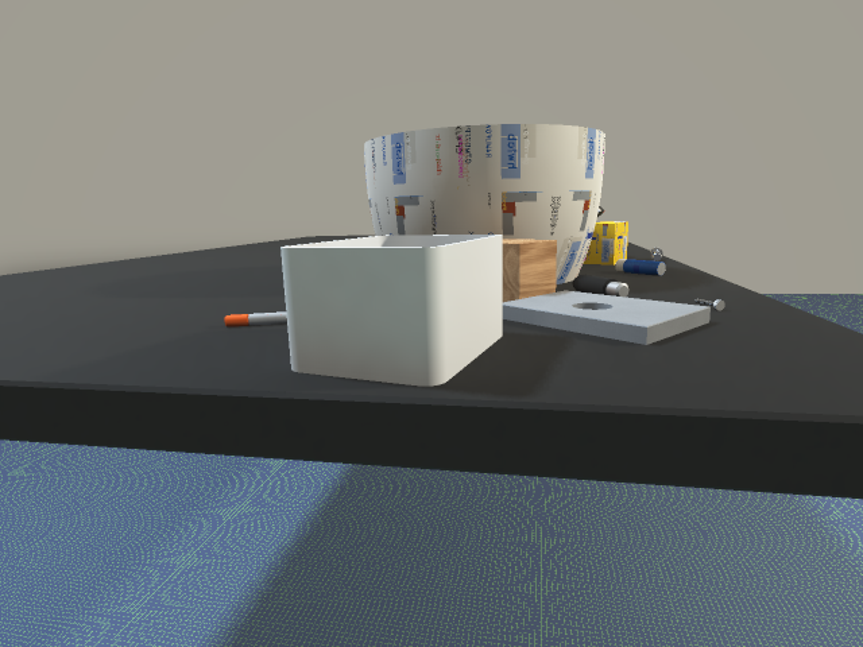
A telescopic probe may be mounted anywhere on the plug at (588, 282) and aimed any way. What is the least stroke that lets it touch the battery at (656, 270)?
126 mm
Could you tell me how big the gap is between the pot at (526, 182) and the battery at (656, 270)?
39 mm
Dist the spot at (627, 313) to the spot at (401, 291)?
154 mm
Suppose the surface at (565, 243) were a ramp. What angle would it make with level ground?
76 degrees
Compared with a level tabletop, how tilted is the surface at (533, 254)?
90 degrees
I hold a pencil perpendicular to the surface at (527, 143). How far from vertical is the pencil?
90 degrees
